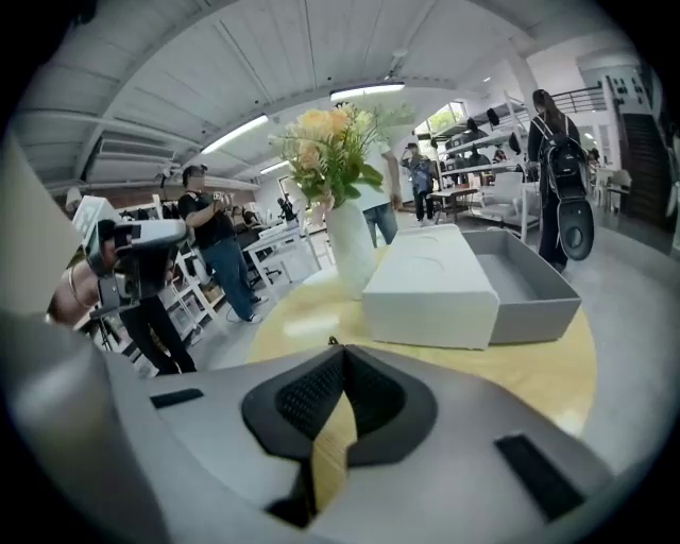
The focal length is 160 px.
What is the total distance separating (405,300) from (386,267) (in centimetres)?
7.4

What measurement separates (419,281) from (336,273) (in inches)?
11.94

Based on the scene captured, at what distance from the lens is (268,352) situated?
241mm

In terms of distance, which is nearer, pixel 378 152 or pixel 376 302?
pixel 376 302

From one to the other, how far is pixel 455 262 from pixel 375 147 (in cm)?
121.0

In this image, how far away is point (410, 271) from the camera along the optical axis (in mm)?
195

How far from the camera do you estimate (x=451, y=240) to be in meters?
0.25

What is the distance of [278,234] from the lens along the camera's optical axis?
5.184 ft

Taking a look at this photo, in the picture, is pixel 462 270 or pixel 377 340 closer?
pixel 462 270

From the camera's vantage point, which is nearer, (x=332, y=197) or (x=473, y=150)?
(x=332, y=197)

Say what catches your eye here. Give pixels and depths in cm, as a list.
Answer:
- white lid [436,282]: 15.7 cm

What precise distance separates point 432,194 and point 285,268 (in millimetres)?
2873

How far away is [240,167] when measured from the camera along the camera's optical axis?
3.58 m

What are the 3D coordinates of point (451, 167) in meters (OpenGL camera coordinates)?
(2.220, 2.114, -2.633)

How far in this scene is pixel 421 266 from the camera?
201mm

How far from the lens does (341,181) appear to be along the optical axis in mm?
184

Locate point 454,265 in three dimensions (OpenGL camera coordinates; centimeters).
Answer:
(13.9, 0.4, -18.0)

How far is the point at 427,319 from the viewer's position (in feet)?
0.52
